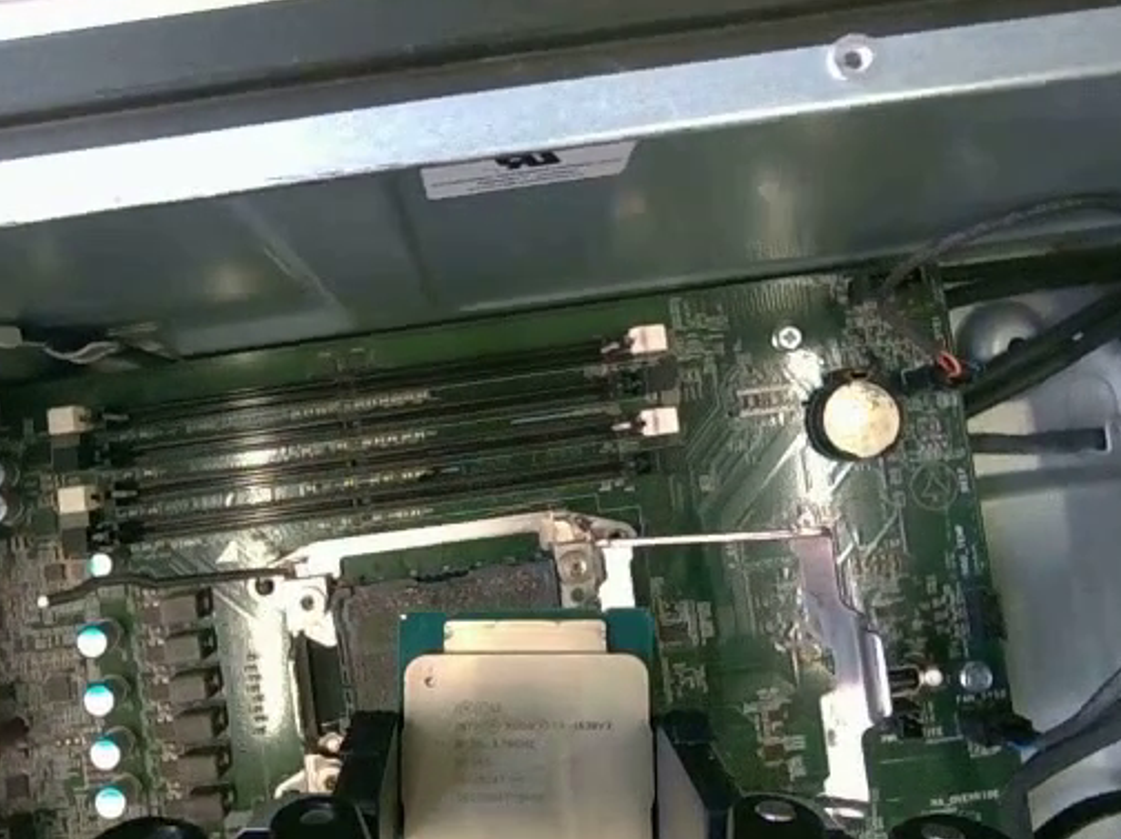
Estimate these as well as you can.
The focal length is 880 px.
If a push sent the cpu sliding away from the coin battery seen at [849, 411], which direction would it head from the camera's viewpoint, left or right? Left.
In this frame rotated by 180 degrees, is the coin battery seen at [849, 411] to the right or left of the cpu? Left.
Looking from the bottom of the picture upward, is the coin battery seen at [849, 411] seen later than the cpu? Yes.
